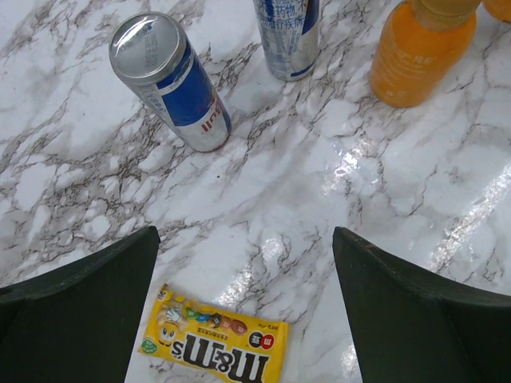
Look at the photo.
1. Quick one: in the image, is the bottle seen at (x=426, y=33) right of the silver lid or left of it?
Right.
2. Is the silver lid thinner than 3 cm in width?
No.
